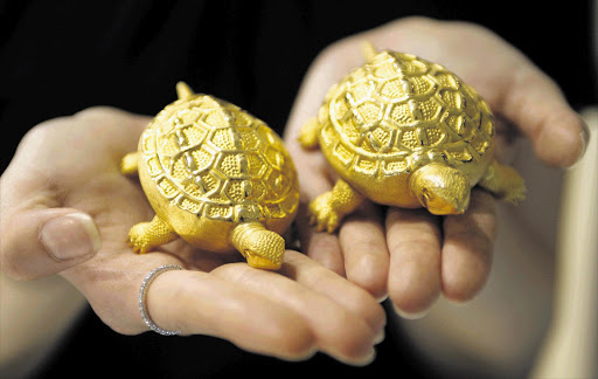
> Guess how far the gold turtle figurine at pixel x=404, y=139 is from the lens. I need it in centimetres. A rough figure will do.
25
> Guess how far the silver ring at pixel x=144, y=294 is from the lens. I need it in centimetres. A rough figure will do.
22
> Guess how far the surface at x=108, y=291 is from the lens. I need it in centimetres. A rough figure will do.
23
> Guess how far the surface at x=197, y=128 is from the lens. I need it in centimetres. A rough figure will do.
25
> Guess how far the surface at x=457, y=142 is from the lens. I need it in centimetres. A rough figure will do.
25
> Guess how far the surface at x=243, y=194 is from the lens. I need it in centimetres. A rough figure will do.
24
